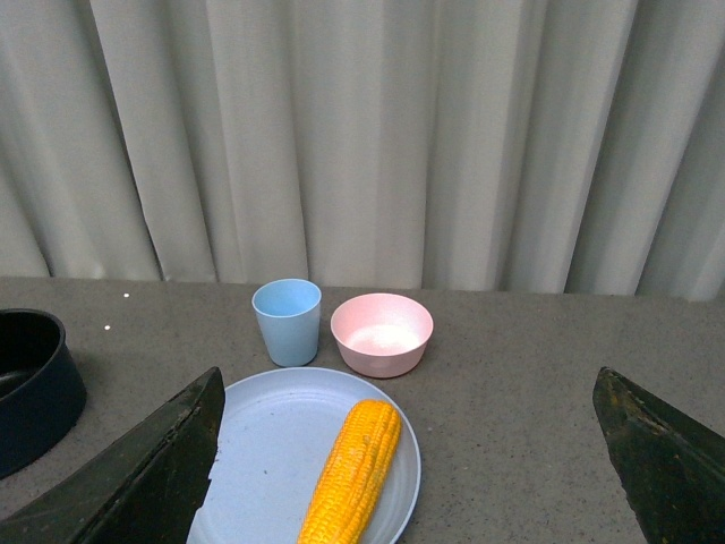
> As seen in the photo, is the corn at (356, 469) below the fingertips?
yes
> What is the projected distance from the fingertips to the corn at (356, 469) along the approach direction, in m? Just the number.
0.155
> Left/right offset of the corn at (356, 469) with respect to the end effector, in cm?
1.4 left
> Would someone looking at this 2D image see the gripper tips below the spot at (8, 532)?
no
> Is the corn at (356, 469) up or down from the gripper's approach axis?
down
